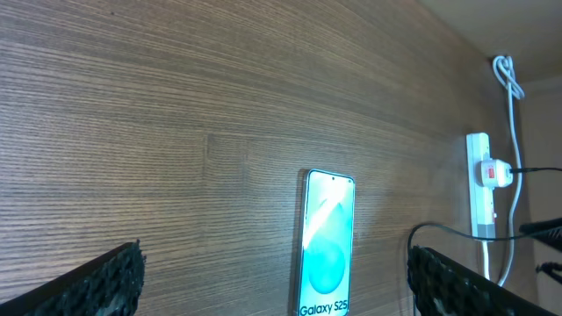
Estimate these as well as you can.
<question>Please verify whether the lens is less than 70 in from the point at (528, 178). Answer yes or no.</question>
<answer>yes</answer>
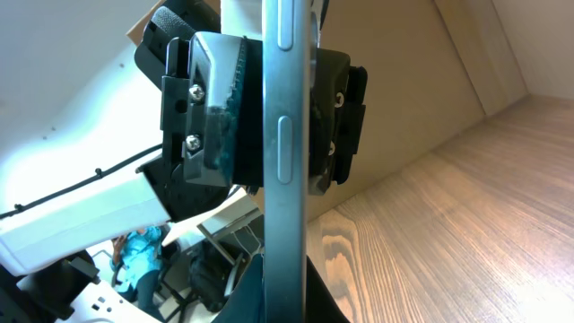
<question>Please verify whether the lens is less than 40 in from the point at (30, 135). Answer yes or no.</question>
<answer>no</answer>
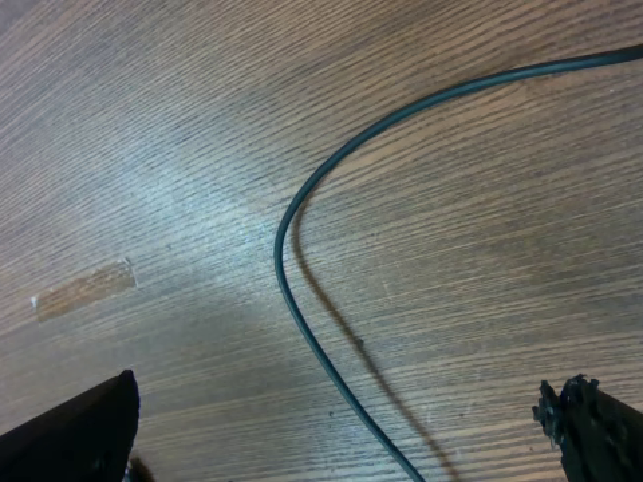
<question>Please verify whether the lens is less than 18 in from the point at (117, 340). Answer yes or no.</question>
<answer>yes</answer>
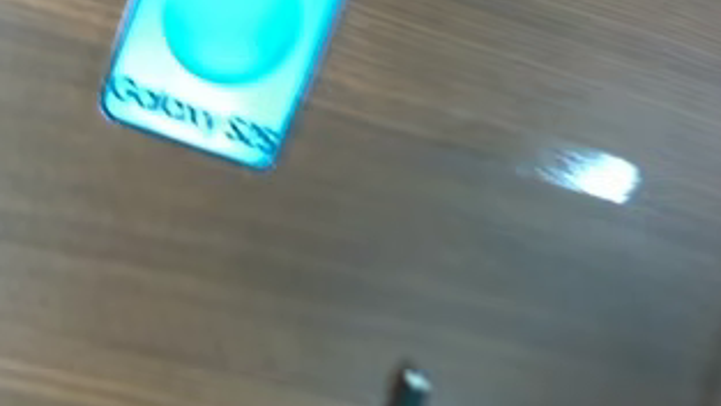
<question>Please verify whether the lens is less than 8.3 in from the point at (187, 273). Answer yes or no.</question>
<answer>no</answer>
